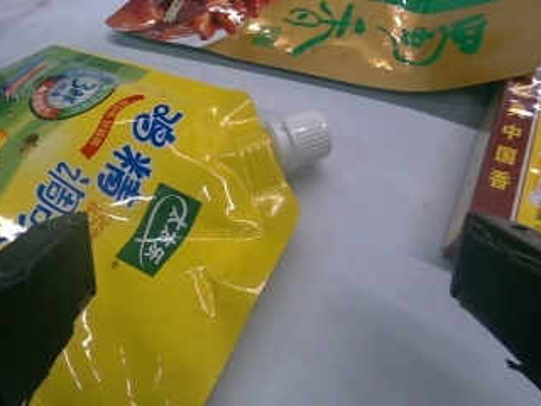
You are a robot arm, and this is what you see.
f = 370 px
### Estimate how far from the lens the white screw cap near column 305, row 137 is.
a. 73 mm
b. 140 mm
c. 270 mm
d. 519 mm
b

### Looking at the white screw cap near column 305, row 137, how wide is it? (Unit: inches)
0.9 in

